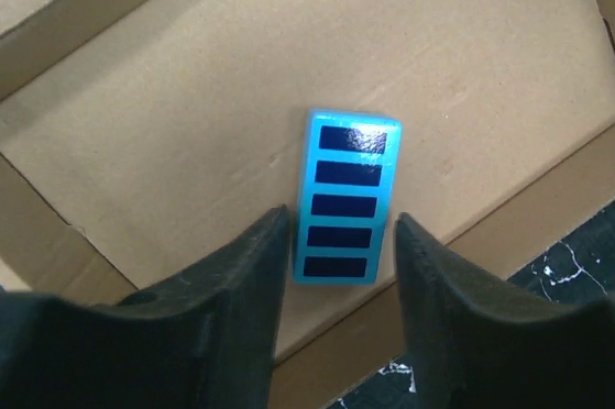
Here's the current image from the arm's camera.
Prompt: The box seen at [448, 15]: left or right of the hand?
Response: Right

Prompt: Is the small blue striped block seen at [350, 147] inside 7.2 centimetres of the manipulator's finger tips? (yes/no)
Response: Yes

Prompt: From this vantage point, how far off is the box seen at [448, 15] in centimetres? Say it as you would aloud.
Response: Fifteen centimetres

